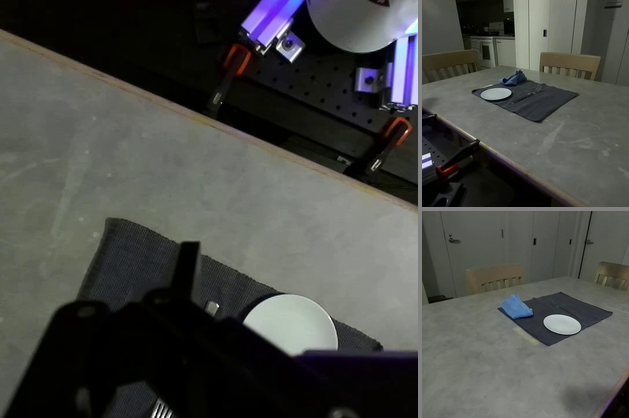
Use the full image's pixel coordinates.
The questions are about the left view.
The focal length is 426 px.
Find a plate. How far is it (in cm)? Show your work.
Position in the image: (296, 322)
Opposite edges: (260, 300), (334, 350)
Apparent size = √((334 − 260)² + (350 − 300)²) = 89 px
Actual size ≈ 12.6 cm
Depth = focal length × actual size / apparent size = 426 × 12.6 / 89 = 60.3 cm
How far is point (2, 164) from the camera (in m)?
0.59
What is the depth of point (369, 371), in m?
0.09
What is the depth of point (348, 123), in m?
0.63
